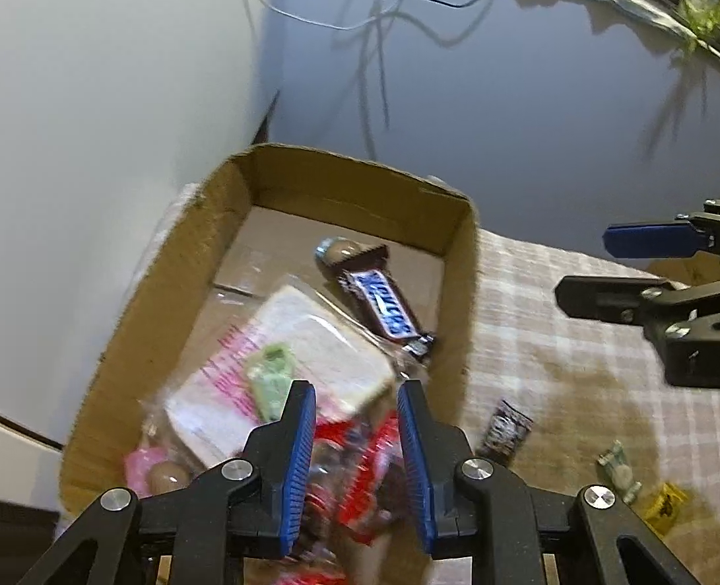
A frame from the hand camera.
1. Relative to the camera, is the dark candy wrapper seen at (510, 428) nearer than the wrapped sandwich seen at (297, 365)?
Nope.
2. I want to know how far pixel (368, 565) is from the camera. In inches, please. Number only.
7.2
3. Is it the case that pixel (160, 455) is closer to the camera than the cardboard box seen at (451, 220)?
Yep.
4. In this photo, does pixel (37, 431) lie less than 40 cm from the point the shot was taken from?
Yep.
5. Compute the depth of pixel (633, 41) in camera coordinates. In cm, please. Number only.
44.7
